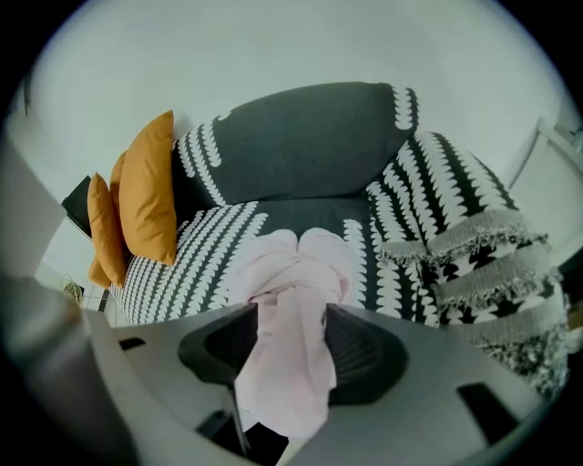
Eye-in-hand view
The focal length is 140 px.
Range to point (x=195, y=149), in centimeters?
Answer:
35.0 centimeters
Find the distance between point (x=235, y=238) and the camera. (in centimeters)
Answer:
35.7 centimeters
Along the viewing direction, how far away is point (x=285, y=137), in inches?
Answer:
12.0 inches
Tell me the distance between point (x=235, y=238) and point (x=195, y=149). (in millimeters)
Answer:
325 millimeters
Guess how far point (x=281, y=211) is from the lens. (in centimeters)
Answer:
38.9 centimeters
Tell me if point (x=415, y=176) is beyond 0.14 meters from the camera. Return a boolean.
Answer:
True
